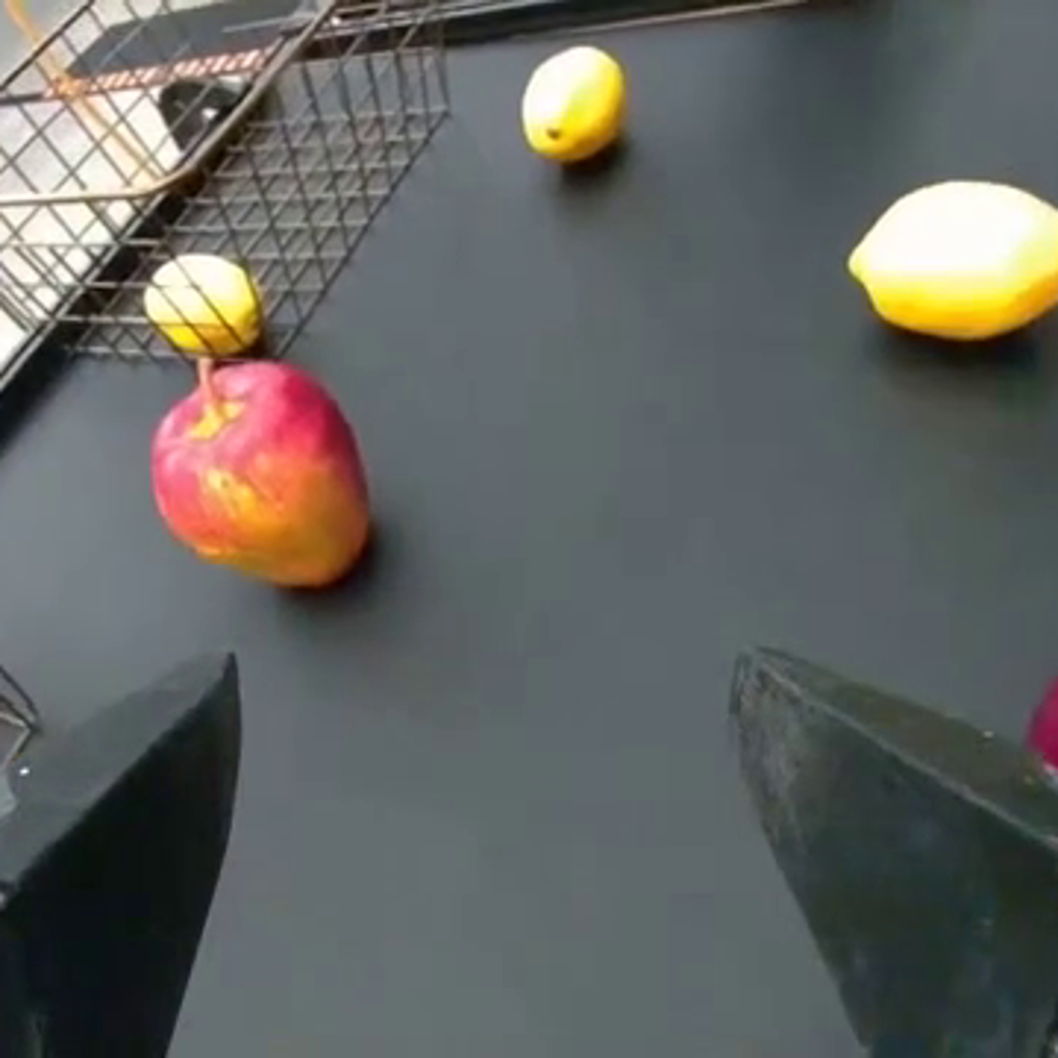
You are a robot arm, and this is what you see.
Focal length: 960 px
Prompt: Please work out how wide the red apple at pixel (257, 471) is.
A: 0.049 m B: 0.032 m C: 0.076 m
Response: C: 0.076 m

Prompt: Of the two, the red apple at pixel (257, 471) and the yellow lemon at pixel (577, 83), which is closest to the camera?
A: the red apple B: the yellow lemon
Response: A: the red apple

